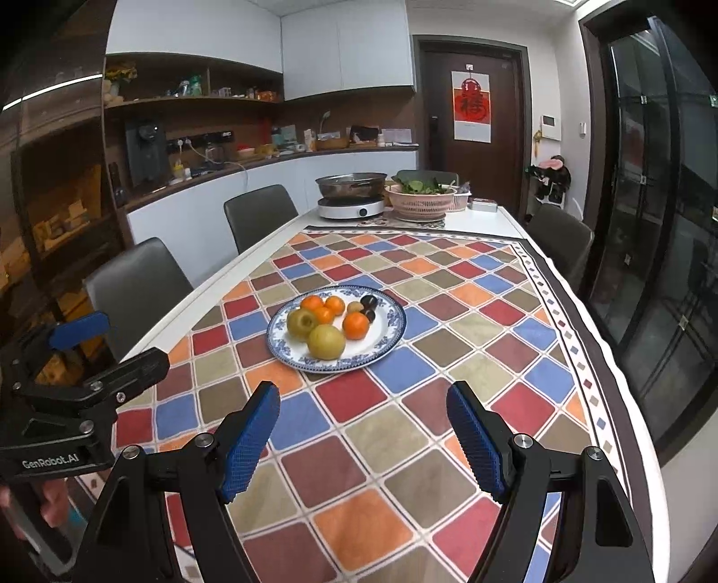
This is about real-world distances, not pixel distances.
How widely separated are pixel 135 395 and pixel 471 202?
4.019 ft

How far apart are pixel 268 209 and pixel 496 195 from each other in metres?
2.03

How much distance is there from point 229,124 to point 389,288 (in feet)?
6.51

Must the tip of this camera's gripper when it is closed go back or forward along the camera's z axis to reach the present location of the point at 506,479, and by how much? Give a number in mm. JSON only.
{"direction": "back", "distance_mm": 68}

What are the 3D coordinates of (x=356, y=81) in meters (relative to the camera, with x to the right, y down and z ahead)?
(-0.050, -1.661, 1.512)

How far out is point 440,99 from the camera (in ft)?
5.97

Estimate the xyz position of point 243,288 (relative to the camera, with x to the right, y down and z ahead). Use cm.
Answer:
(-26.8, -4.7, 58.1)

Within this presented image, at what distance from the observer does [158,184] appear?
1.09m

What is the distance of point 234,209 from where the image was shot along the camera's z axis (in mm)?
945

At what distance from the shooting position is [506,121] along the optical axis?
69.19 inches

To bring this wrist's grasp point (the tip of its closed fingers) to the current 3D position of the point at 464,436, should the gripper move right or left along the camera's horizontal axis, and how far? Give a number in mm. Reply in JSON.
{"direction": "right", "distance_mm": 39}

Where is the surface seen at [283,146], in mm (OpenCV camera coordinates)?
(-705, -1434, 2070)

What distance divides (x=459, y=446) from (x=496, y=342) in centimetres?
19.2

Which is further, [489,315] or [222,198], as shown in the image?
[222,198]

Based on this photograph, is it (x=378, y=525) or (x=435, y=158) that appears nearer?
(x=378, y=525)

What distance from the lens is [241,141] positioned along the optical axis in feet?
5.67

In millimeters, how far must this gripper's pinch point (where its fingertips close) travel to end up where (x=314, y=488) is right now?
177

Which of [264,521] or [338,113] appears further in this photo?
[338,113]

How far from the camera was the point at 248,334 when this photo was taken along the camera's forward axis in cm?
43.8

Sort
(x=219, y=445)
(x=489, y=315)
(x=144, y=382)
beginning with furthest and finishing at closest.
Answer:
(x=489, y=315)
(x=144, y=382)
(x=219, y=445)

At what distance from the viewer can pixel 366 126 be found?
6.348 feet

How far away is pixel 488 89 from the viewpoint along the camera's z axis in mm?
1641

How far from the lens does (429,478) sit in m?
0.23

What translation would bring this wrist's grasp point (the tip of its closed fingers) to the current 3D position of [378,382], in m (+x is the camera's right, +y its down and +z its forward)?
(0.019, 0.056, 0.213)

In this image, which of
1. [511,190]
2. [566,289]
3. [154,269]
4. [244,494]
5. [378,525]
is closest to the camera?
[378,525]

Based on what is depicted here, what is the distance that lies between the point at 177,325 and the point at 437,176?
4.753 feet

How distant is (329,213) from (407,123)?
1565 mm
